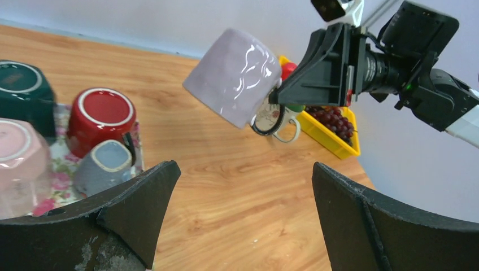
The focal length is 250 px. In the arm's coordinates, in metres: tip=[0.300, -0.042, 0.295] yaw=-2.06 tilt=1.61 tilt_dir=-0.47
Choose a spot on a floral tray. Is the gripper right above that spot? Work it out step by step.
Floral tray: at (65, 196)
Spot straight below the gripper: (136, 269)
Offset right in the picture ≈ -0.118 m
Offset up in the picture ≈ 0.075 m
Picture right, in the arm's axes = (cos(yaw), sin(yaw)) = (cos(-2.06), sin(-2.06)) = (-0.470, -0.883)
Picture up, in the arm's axes = (-sin(yaw), cos(yaw)) = (0.883, -0.470)
Move = offset right × picture right + offset up × picture up = -0.118 × (-0.470, -0.883) + 0.075 × (0.883, -0.470) = (0.122, 0.069) m
Goal = tip + move = (0.300, -0.042) + (0.122, 0.069) = (0.422, 0.027) m
Length of the move = √(0.122² + 0.069²) = 0.140 m
Lined up (within 0.02 m)? 0.140 ≥ 0.02, so no
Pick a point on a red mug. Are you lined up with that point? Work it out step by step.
Red mug: at (104, 112)
Spot straight below the gripper: (136, 269)
Offset right in the picture ≈ -0.113 m
Offset up in the picture ≈ 0.167 m
Picture right, in the arm's axes = (cos(yaw), sin(yaw)) = (cos(-2.06), sin(-2.06)) = (-0.470, -0.883)
Picture up, in the arm's axes = (-sin(yaw), cos(yaw)) = (0.883, -0.470)
Move = offset right × picture right + offset up × picture up = -0.113 × (-0.470, -0.883) + 0.167 × (0.883, -0.470) = (0.201, 0.021) m
Goal = tip + move = (0.300, -0.042) + (0.201, 0.021) = (0.501, -0.021) m
Length of the move = √(0.201² + 0.021²) = 0.202 m
Lined up (within 0.02 m)? 0.202 ≥ 0.02, so no
